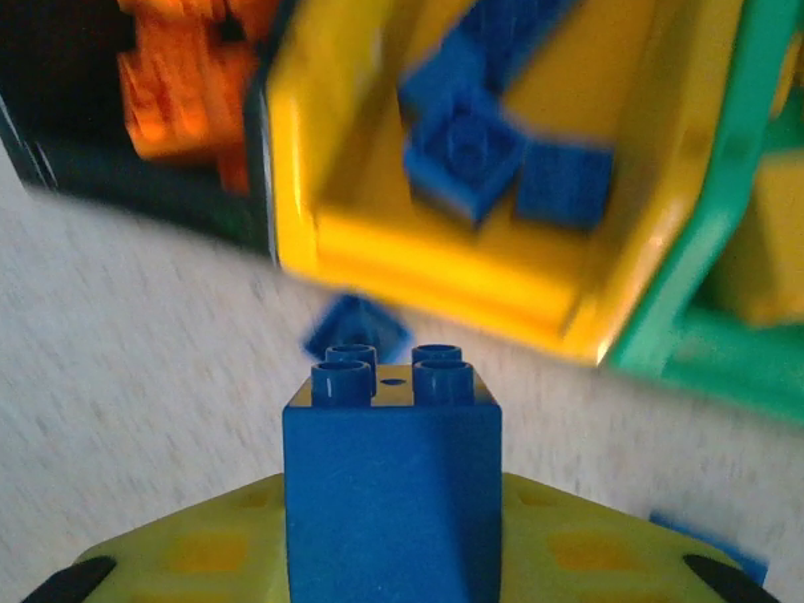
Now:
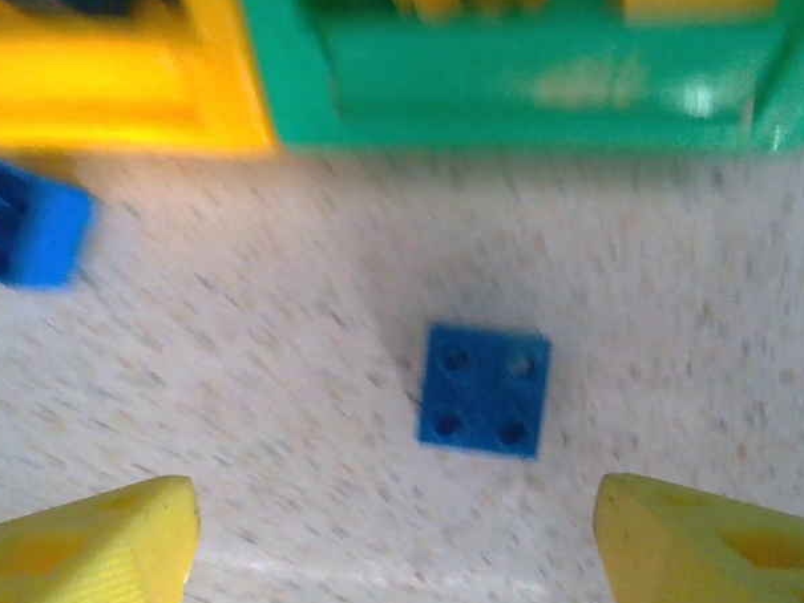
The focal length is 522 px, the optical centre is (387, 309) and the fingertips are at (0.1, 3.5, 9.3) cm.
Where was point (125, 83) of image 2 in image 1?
[527, 299]
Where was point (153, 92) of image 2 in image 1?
[541, 309]
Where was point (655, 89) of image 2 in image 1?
out of view
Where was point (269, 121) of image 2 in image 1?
[610, 351]
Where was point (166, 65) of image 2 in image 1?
[564, 300]
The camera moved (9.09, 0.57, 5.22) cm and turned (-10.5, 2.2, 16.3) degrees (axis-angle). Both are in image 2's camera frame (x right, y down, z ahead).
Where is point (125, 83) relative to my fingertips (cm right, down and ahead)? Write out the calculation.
In image 1: (527, 299)
Lens distortion: small
With the camera's turn undone = (527, 299) rotated by (10.5, -2.2, -16.3) degrees = (487, 166)
Shift in x = 487 − 125 = 362 px
Pixels from centre = 487 − 387 = 100 px
Depth = (focal length × move right − pixels from centre × move ahead) ÷ shift = (522 × 9.09 − 100 × 5.22) ÷ 362 = (4744.98 − 522) ÷ 362 = 4222.98 ÷ 362 = 11.7 cm
Right of the camera = (x − centre x) × depth ÷ focal length = (125 − 387) × 11.7 ÷ 522 = -5.9 cm
Down from the camera = (y − centre y) × depth ÷ focal length = (83 − 309) × 11.7 ÷ 522 = -5.1 cm
From the fingertips = (right, down, depth) − fingertips = (-5.9, -5.1, 11.7) − (0.1, 3.5, 9.3) = (-6.0, -8.6, 2.4) cm
Between the fingers? no
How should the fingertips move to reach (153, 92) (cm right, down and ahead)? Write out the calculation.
In image 1: (541, 309)
Lens distortion: small
With the camera's turn undone = (541, 309) rotated by (10.5, -2.2, -16.3) degrees = (503, 173)
Shift in x = 503 − 153 = 350 px
Pixels from centre = 503 − 387 = 116 px
Depth = (focal length × move right − pixels from centre × move ahead) ÷ shift = (522 × 9.09 − 116 × 5.22) ÷ 350 = (4744.98 − 605.52) ÷ 350 = 4139.46 ÷ 350 = 11.8 cm
Right of the camera = (x − centre x) × depth ÷ focal length = (153 − 387) × 11.8 ÷ 522 = -5.3 cm
Down from the camera = (y − centre y) × depth ÷ focal length = (92 − 309) × 11.8 ÷ 522 = -4.9 cm
From the fingertips = (right, down, depth) − fingertips = (-5.3, -4.9, 11.8) − (0.1, 3.5, 9.3) = (-5.4, -8.4, 2.5) cm
Between the fingers? no
